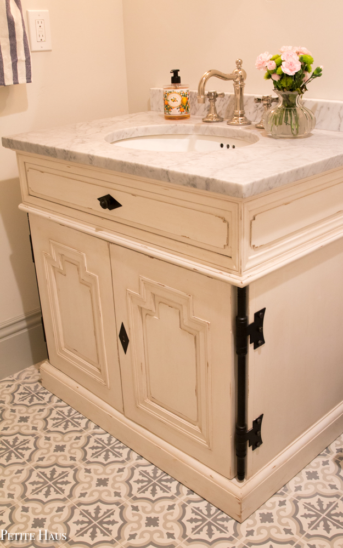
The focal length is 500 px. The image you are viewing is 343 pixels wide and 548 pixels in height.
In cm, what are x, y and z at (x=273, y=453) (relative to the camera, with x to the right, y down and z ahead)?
(25, 43, 121)

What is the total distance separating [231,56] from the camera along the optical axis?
147cm

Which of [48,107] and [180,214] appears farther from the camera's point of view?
[48,107]

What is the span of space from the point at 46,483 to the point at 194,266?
75cm

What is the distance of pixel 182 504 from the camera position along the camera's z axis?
1221 millimetres

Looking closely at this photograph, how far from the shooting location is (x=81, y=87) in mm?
1721

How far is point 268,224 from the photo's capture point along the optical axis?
955mm

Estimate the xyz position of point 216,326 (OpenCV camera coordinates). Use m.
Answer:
(0.09, 0.11, 1.04)

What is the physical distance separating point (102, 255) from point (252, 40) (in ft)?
2.43

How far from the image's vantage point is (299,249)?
3.39ft

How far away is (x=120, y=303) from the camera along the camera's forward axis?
4.14 ft

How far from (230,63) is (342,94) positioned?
378 millimetres

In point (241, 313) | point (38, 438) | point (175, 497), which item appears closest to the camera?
point (241, 313)

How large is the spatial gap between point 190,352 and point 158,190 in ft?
1.21

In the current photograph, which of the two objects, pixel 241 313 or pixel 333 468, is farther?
pixel 333 468

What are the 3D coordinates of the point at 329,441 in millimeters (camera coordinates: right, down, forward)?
(434, 462, 1382)

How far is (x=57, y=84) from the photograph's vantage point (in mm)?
1658

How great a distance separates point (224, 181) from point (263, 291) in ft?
0.87

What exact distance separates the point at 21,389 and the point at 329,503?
3.35ft

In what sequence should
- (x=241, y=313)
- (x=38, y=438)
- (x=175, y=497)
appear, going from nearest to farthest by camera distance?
(x=241, y=313)
(x=175, y=497)
(x=38, y=438)

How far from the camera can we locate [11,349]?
1.76 meters

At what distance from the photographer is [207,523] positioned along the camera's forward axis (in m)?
1.17
